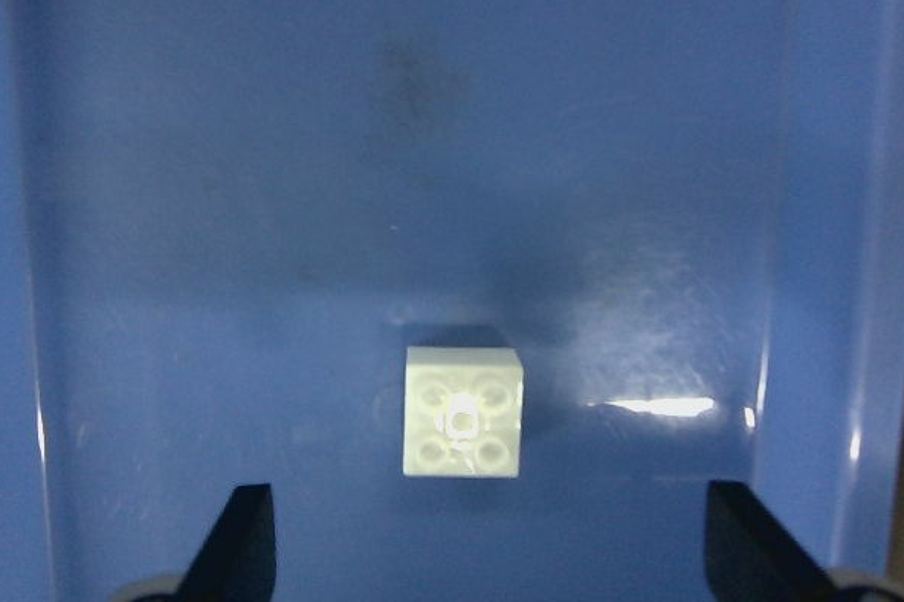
1. Give me the side offset to the blue tray @ (289, 127), measured from the fingertips. In centimeters, please.
Left by 5.7 cm.
2. What vertical offset, in the gripper frame, lies between the blue tray @ (289, 127) and the gripper's approach axis? In centimeters, please.
Up by 8.4 cm.
3. How far does the hand need to go straight ahead to be even with the blue tray @ (289, 127)? In centimeters, please.
5.9 cm.
